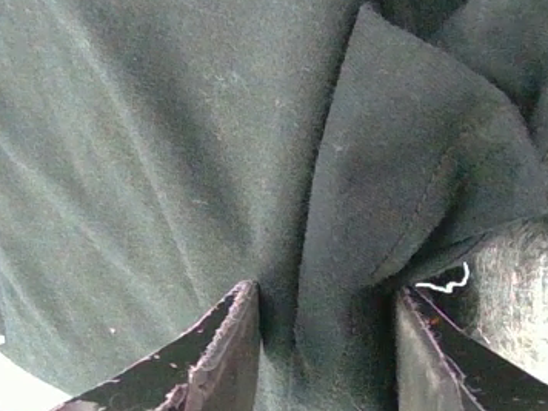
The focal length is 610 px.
Between pixel (157, 68) and pixel (150, 374), which is at greater depth?
a: pixel (157, 68) b: pixel (150, 374)
a
Is pixel (348, 317) in front of pixel (5, 76), as seen from the camera?
a: Yes b: No
a
From the camera, how far is pixel (347, 96)?
a: 204 millimetres b: 127 millimetres
b
distance camera pixel (210, 77)
a: 157 millimetres b: 58 millimetres c: 258 millimetres d: 96 millimetres
a
I want to know how far pixel (282, 268) is from the camera.
a: 143 millimetres b: 55 millimetres c: 88 millimetres d: 230 millimetres
a
how far away is pixel (210, 77) from pixel (347, 96)
a: 76 millimetres b: 45 millimetres c: 129 millimetres d: 26 millimetres
b
How far is pixel (157, 68) from pixel (150, 374)?
a: 208 millimetres b: 98 millimetres
b
how far between pixel (348, 317) and pixel (5, 76)
a: 162 millimetres b: 102 millimetres
a
